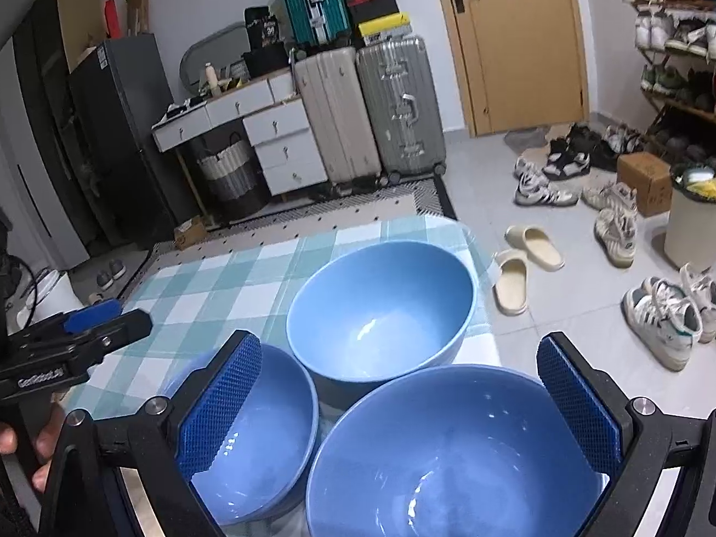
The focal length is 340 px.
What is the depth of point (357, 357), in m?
0.380
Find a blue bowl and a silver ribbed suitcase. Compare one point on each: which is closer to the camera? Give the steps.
Blue bowl: pixel (455, 469), depth ≈ 23.0 cm
Silver ribbed suitcase: pixel (394, 68), depth ≈ 165.2 cm
Depths: 23.0 < 165.2
Closer to the camera: blue bowl
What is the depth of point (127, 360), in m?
0.446
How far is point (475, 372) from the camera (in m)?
0.237
